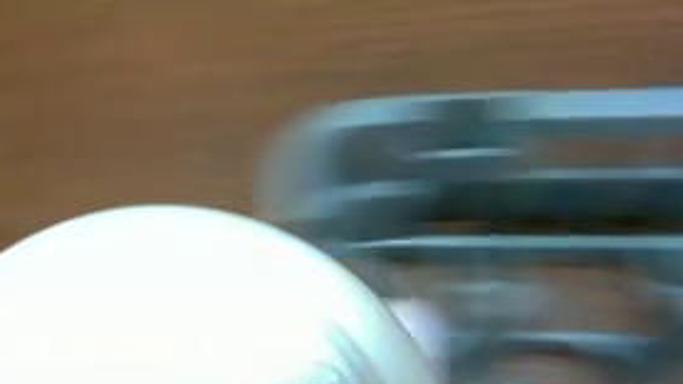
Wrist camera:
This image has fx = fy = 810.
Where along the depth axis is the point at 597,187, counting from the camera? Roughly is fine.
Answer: about 30 cm
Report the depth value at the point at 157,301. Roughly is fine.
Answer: about 7 cm
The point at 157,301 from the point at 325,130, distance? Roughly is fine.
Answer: about 18 cm
